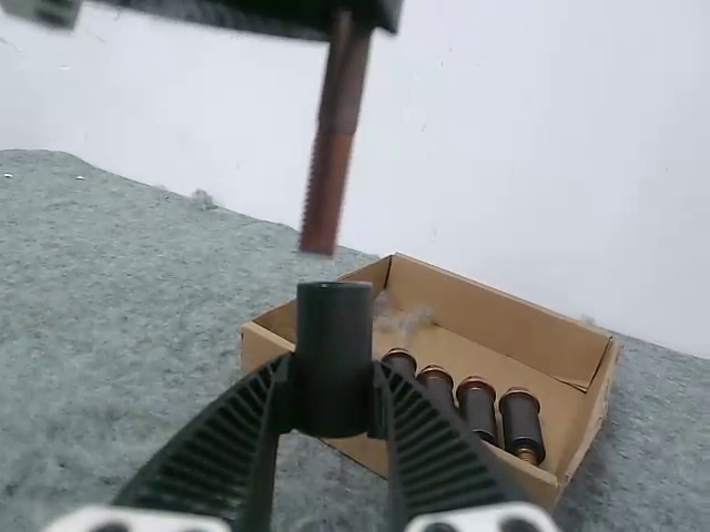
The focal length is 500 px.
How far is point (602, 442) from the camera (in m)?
0.28
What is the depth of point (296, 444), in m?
0.22
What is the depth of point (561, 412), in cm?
31.0
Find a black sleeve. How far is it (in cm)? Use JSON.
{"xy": [334, 334], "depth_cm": 12.5}
